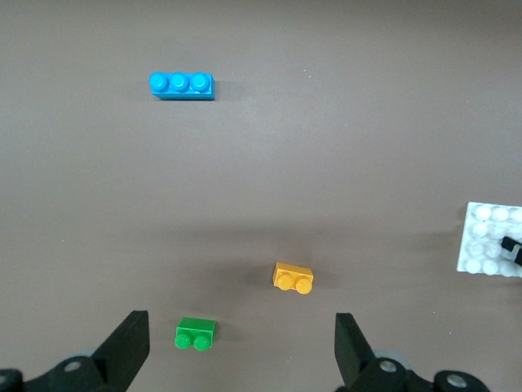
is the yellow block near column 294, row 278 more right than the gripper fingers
yes
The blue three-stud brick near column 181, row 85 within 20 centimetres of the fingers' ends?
no
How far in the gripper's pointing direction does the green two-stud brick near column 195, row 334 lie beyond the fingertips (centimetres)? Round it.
Approximately 35 centimetres.
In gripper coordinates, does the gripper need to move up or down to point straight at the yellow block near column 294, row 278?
Down.
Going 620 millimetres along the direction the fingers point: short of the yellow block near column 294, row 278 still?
no
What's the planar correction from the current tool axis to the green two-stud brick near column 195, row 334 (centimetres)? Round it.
11 centimetres to the left, then 20 centimetres down.
